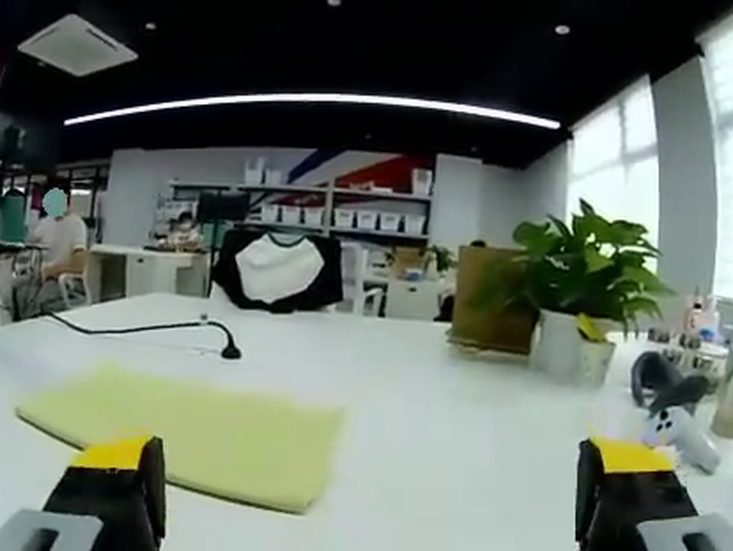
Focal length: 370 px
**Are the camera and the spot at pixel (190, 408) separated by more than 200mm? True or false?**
True

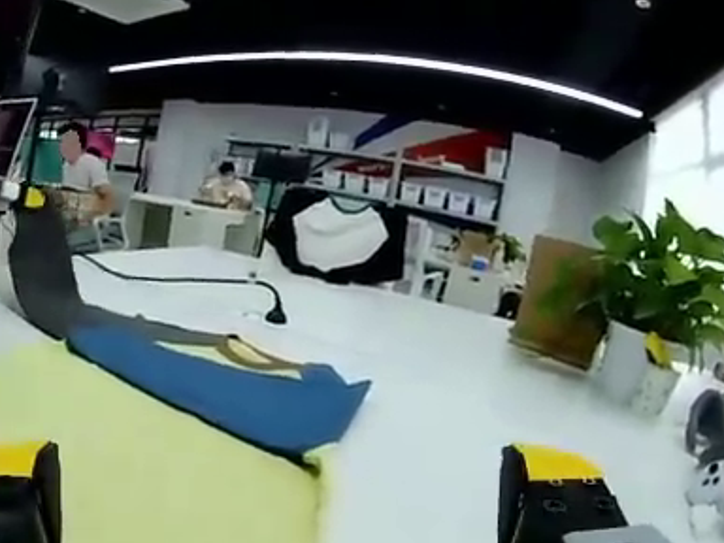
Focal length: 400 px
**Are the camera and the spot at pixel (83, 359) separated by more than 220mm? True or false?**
True

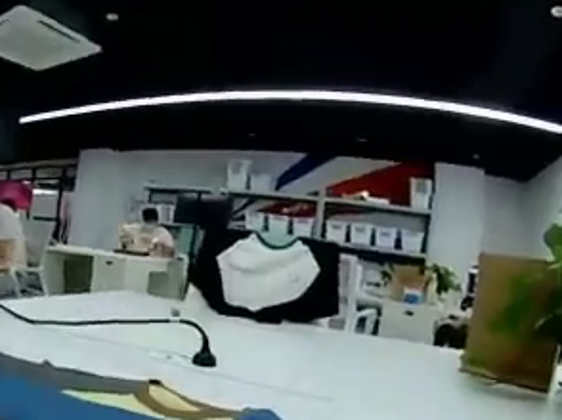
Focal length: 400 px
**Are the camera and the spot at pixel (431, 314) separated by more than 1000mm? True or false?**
True

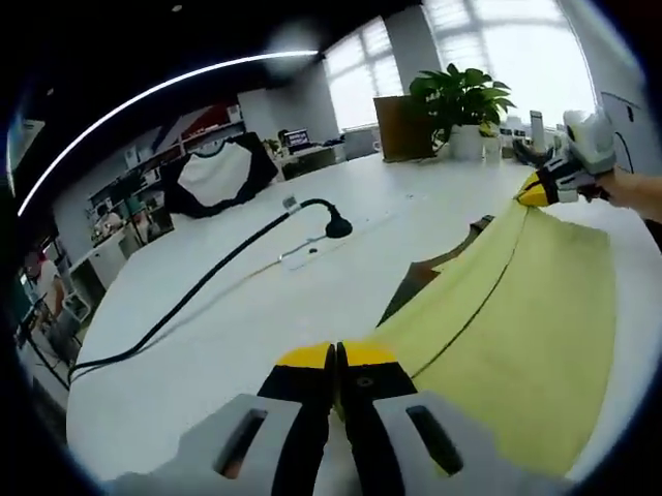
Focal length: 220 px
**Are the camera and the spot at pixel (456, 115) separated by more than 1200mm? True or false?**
False

